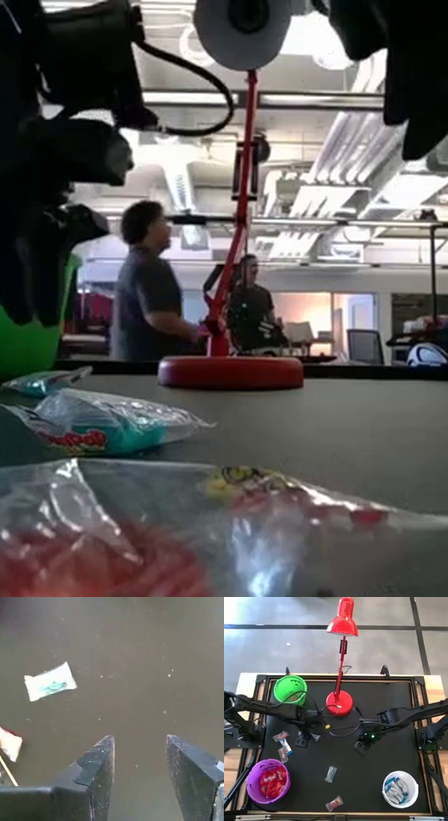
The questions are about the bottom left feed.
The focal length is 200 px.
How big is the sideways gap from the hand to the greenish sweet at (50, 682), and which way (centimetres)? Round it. Approximately 12 centimetres left.
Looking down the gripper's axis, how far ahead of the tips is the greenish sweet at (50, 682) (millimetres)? That'd be 202 millimetres.
